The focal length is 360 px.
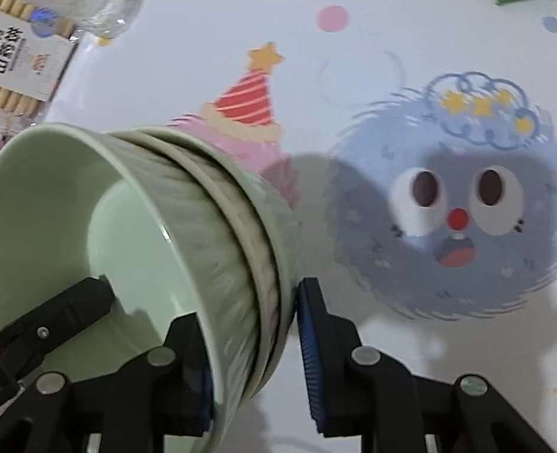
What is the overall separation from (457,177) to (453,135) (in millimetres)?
27

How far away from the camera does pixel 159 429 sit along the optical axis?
6.3cm

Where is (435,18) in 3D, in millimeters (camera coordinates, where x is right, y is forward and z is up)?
(114, 209, 144)

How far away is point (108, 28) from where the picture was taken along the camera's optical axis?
0.309 m

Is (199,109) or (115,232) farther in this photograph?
(199,109)

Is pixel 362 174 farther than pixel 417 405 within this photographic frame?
Yes

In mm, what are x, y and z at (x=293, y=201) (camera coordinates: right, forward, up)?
(11, 258, 18)

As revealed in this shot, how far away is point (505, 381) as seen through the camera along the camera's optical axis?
205 millimetres

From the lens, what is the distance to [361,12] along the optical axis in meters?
0.229

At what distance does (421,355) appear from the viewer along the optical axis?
0.750 ft

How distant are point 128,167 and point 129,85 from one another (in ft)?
0.953

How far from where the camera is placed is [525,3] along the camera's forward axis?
18.0cm

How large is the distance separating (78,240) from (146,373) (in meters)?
0.094

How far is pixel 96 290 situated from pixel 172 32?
25.7cm

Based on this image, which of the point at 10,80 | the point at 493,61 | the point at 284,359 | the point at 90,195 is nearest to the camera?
the point at 90,195

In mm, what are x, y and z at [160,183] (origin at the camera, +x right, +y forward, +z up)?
(-27, 81, 10)

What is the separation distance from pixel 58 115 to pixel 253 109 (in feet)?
0.862

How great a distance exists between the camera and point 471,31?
200mm

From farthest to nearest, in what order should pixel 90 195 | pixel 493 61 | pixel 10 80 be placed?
pixel 10 80, pixel 493 61, pixel 90 195

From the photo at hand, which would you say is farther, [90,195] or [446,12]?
[446,12]

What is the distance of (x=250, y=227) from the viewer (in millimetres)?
101

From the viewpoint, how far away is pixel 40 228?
0.413ft

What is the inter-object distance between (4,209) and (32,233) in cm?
1.8
